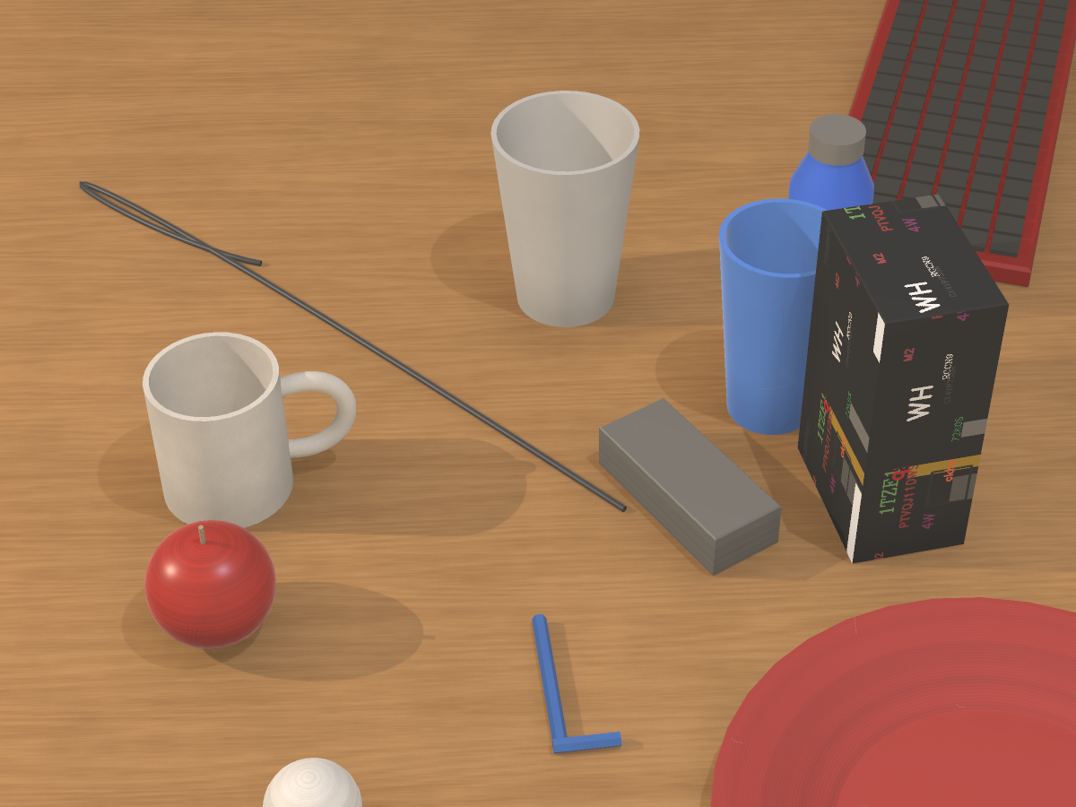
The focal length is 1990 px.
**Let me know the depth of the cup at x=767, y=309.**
approx. 99.7 centimetres

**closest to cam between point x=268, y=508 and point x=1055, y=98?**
point x=268, y=508

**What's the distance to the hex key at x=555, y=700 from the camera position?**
approx. 92.1 centimetres

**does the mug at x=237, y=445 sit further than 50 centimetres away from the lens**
yes

